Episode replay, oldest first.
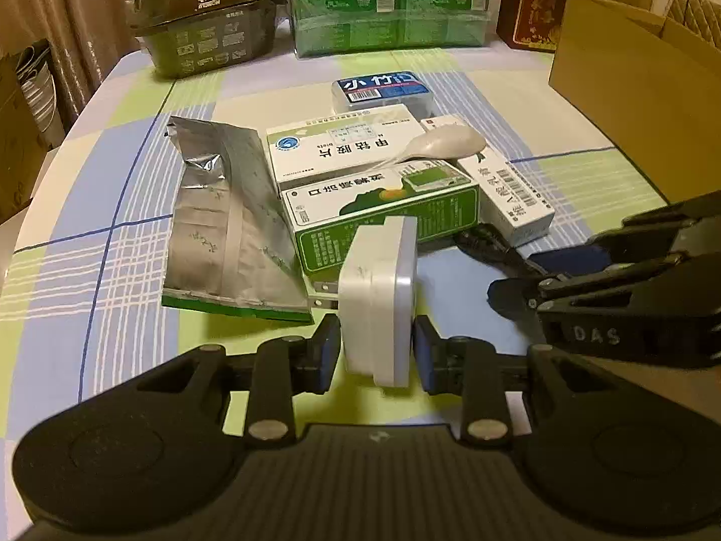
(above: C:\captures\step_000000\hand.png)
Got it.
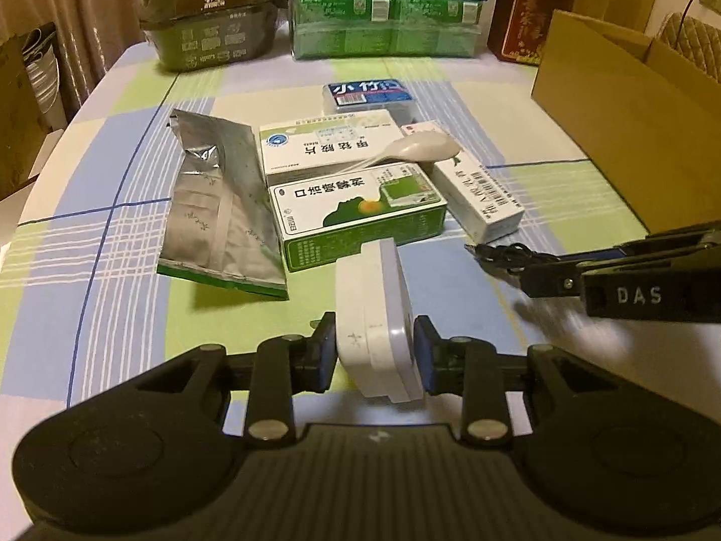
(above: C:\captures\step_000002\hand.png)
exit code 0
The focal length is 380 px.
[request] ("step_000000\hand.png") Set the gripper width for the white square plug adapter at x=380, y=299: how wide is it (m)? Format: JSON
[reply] {"estimate_m": 0.029}
